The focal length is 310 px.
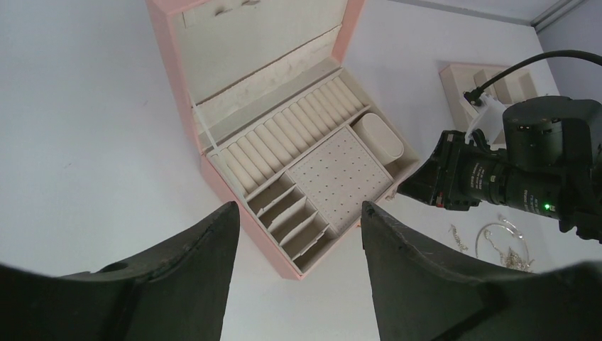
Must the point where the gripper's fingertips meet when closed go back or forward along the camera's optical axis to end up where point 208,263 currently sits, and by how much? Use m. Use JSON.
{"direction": "back", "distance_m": 0.051}

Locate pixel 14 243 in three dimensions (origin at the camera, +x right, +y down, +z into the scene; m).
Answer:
(-0.303, 0.075, 0.318)

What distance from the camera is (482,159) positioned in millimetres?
348

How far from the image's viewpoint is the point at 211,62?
0.882ft

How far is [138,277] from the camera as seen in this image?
6.2cm

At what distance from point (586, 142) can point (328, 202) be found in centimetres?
24.2

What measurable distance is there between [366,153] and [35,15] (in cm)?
46.5

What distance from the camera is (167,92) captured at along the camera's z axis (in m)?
0.42

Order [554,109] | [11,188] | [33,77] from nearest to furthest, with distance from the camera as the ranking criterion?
[554,109] → [11,188] → [33,77]

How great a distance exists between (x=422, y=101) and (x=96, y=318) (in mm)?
588

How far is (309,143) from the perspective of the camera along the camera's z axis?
1.244 ft

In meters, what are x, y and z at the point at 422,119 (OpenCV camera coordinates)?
(0.215, -0.093, 0.545)

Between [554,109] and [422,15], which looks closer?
[554,109]

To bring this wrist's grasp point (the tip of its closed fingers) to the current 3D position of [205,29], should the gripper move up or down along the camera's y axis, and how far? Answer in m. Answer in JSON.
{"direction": "up", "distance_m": 0.128}

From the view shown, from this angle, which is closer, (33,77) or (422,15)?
(33,77)

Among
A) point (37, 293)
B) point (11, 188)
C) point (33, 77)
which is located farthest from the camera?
point (33, 77)

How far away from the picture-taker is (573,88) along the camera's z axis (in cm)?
72.1

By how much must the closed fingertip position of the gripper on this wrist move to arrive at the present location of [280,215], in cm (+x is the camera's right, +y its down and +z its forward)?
(-2.2, 3.0, 18.5)

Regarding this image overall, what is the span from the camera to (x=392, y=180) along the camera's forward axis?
1.298ft

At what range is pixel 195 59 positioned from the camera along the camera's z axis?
25.3 centimetres

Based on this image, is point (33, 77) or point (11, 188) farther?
point (33, 77)

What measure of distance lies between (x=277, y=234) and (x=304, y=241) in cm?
3.1

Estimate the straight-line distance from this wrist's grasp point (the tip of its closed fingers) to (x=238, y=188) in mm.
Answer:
196

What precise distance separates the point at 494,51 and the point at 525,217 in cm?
37.1

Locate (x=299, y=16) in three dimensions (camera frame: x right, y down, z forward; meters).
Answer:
(-0.003, -0.158, 0.310)

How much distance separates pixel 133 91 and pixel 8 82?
133mm

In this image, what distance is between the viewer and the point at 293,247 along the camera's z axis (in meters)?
0.34
